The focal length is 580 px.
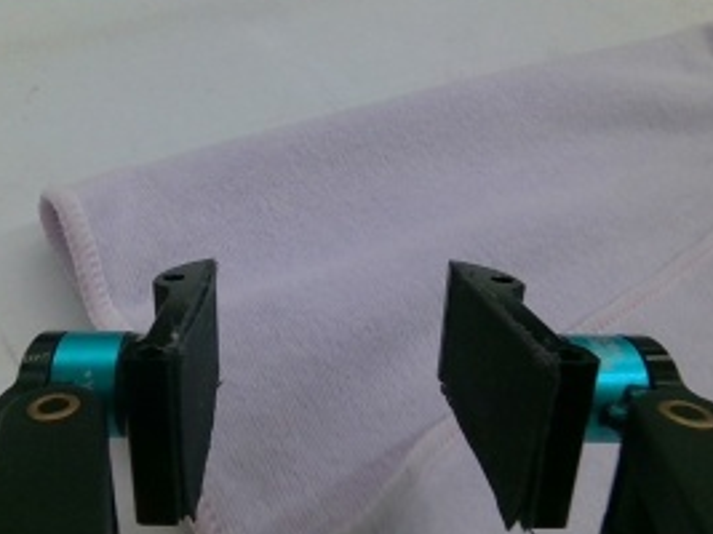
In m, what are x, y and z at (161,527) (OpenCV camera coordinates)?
(-0.044, 0.059, 0.124)

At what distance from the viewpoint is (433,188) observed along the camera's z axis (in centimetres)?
21.7

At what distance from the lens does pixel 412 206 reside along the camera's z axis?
20.9 centimetres

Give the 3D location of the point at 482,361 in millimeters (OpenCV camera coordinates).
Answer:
(19, 15, 94)

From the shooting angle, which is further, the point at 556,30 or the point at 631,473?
the point at 556,30

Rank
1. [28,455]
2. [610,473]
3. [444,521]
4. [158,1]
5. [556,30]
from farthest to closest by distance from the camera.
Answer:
[556,30], [158,1], [610,473], [444,521], [28,455]

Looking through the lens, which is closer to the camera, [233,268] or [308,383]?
[308,383]

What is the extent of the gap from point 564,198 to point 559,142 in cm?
3.4

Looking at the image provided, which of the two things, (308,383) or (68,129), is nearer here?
(308,383)

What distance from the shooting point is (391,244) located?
0.196 m

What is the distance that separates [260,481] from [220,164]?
4.37 inches

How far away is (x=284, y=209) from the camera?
7.62 inches

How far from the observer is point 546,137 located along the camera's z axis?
25.4cm

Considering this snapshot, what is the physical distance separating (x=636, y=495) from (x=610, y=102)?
24.4 cm

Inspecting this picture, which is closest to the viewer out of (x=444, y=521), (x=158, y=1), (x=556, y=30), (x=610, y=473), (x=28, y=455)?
(x=28, y=455)

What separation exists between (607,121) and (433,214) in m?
0.113

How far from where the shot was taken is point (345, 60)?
0.263m

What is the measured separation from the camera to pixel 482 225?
21.2cm

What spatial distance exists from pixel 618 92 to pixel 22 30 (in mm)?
262

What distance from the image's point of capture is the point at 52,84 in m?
0.208

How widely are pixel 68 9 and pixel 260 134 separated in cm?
11.7

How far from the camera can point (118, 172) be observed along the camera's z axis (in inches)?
7.17

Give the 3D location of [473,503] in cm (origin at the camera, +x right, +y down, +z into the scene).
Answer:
(2.8, 5.7, 14.2)
